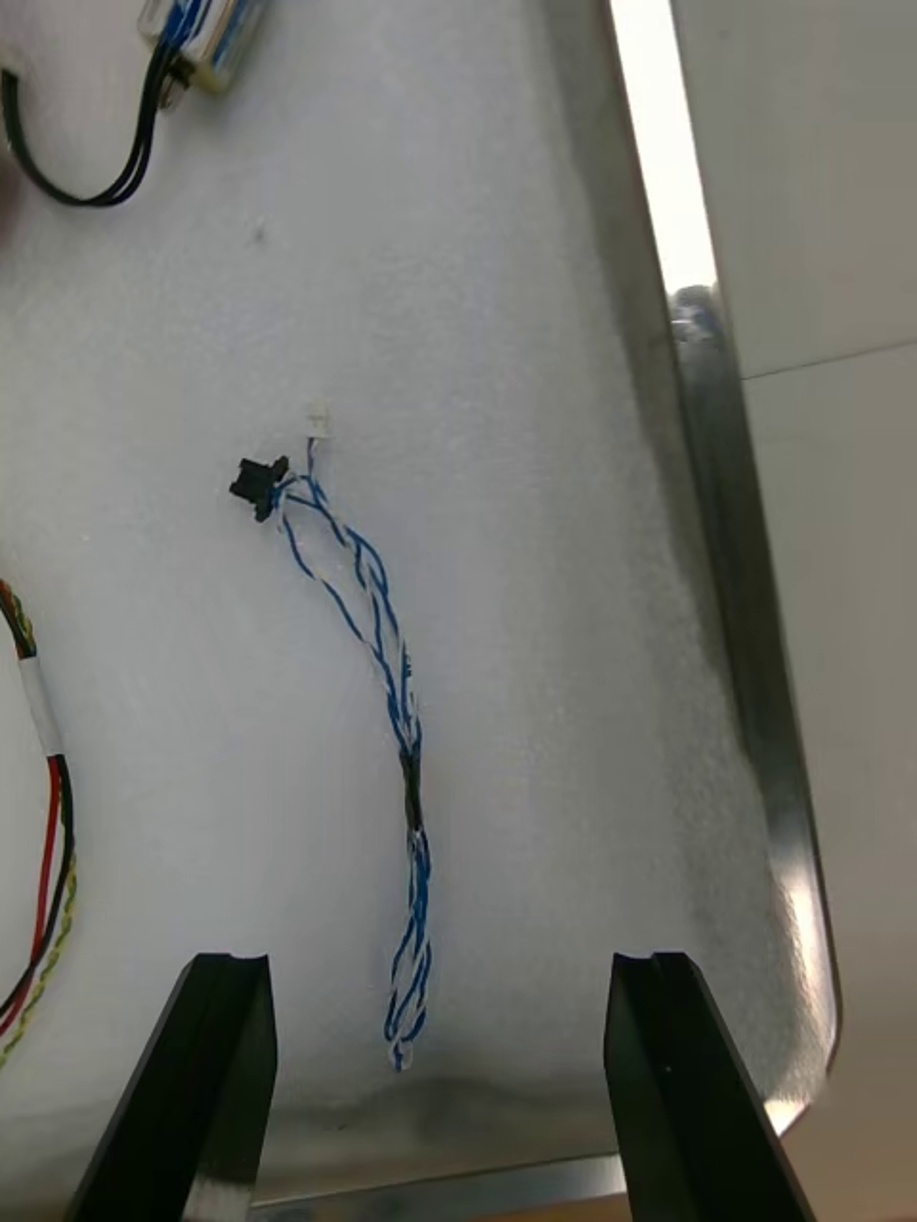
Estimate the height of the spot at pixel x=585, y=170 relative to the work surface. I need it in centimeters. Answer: Its height is 0.0 cm.
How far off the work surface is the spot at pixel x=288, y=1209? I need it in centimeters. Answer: It's 2.6 cm up.
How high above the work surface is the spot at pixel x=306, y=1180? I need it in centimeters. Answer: It's 2.0 cm up.
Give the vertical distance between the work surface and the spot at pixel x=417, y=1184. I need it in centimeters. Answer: Its height is 2.5 cm.
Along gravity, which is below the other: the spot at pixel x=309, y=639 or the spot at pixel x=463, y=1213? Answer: The spot at pixel x=309, y=639 is lower.
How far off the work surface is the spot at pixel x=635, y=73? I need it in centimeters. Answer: It's 2.1 cm up.
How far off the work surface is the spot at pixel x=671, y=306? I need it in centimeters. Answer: Its height is 2.1 cm.
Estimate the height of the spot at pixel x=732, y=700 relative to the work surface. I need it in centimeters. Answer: It's 1.8 cm up.
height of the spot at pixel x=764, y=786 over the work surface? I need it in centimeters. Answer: Its height is 2.4 cm.
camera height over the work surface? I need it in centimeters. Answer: The camera is at 17.5 cm.
